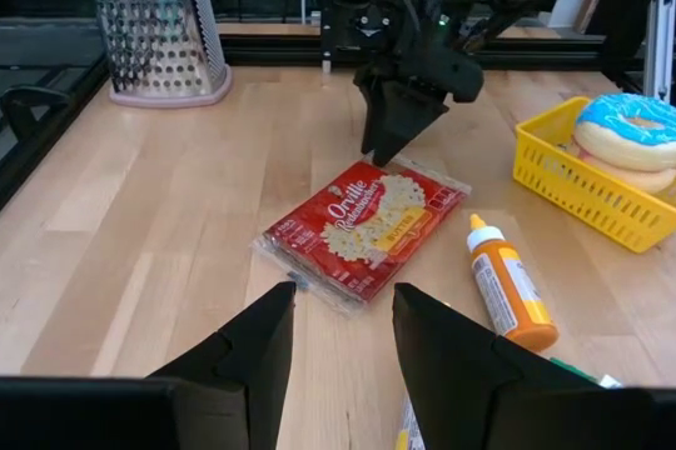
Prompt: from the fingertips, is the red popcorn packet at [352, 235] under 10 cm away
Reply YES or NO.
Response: NO

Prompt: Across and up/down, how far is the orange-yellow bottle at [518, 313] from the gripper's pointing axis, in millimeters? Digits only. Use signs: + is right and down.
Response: [128, 85]

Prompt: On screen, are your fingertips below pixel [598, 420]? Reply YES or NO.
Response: NO

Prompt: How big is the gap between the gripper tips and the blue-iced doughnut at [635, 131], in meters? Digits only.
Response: 0.330

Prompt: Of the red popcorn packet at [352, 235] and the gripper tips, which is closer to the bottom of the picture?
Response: the gripper tips

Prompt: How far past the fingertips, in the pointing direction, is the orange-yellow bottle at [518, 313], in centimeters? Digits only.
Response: 13.0

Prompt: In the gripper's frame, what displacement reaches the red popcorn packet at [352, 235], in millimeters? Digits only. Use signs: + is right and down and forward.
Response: [29, 65, 220]

